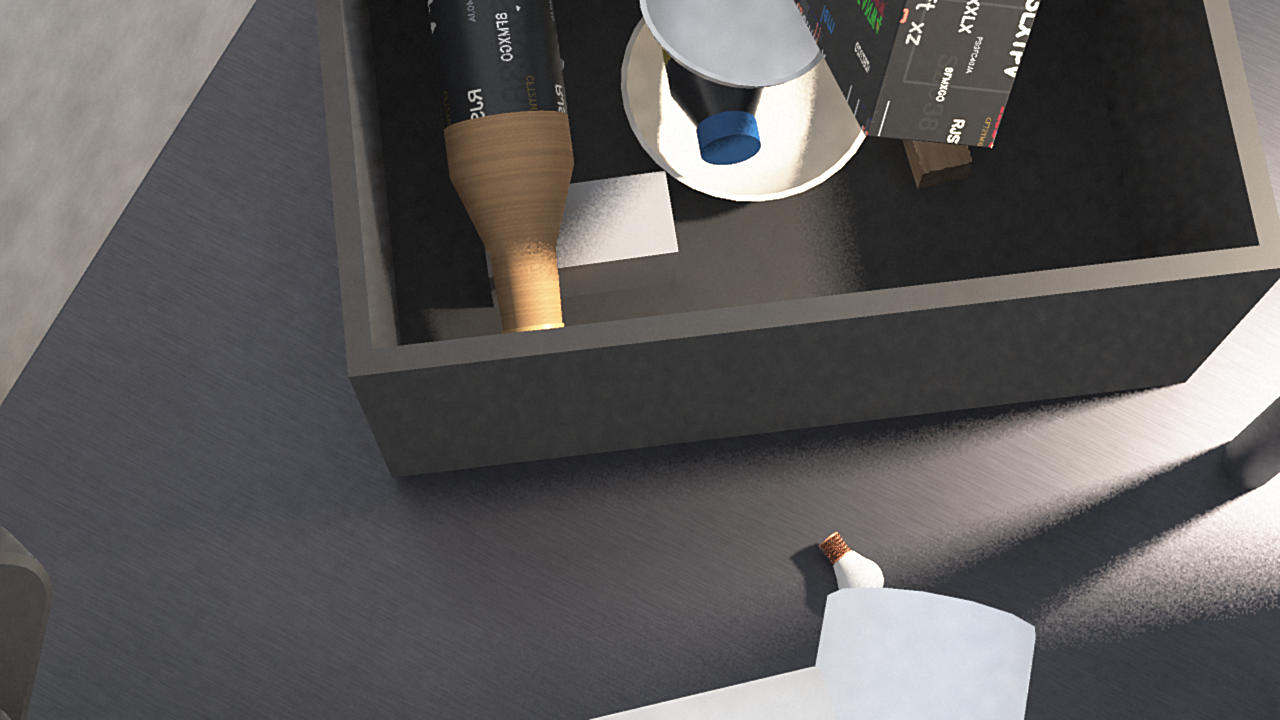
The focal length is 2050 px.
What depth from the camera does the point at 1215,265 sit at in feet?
2.856

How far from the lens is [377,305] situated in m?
0.911

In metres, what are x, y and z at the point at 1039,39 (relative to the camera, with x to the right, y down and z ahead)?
(0.211, -0.169, 1.086)

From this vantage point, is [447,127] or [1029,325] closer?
[1029,325]

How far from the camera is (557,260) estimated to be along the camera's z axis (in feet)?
3.277

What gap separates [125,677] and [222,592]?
6.0 cm

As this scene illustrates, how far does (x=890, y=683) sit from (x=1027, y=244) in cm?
51.1

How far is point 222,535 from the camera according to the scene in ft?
3.297

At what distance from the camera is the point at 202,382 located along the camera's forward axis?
1028 millimetres

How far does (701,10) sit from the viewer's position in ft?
3.231

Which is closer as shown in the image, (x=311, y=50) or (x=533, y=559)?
(x=533, y=559)

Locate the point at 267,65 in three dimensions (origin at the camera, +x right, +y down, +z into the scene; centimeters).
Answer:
(-19.6, -15.5, 108.1)

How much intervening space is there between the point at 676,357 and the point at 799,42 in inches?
7.45

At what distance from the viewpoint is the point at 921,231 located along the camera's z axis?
1.053 meters

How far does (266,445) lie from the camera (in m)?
1.019

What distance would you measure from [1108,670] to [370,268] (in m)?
0.403
